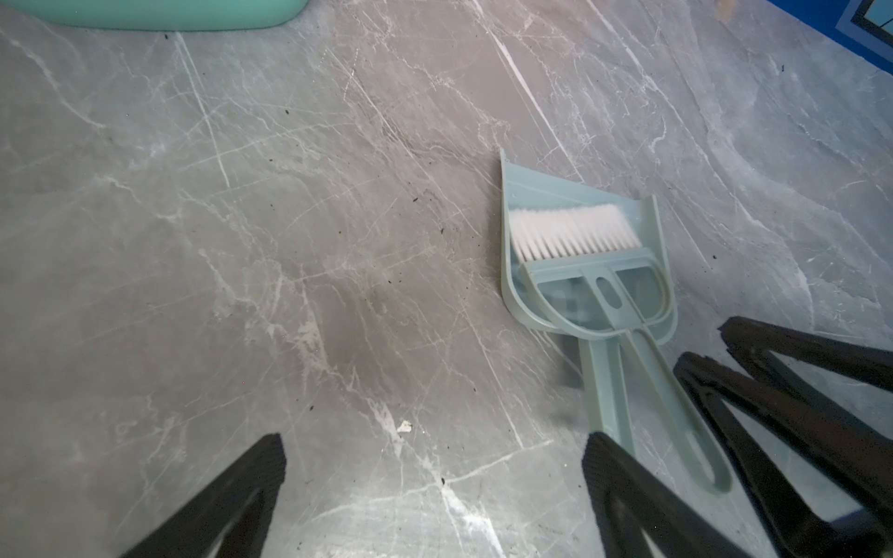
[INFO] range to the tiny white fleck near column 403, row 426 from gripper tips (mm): 82
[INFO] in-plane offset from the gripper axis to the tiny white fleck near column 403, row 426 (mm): 16 to the left, 58 down
